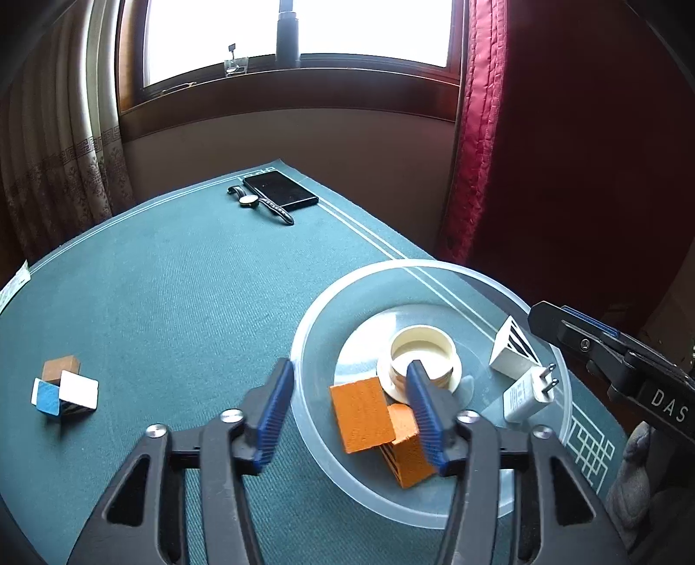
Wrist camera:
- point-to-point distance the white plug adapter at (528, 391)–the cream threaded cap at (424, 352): 88 mm
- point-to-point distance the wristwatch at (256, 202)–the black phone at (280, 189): 50 mm
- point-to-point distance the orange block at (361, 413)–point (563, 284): 631 mm
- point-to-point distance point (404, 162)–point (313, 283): 559 mm
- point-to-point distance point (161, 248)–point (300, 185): 249 mm
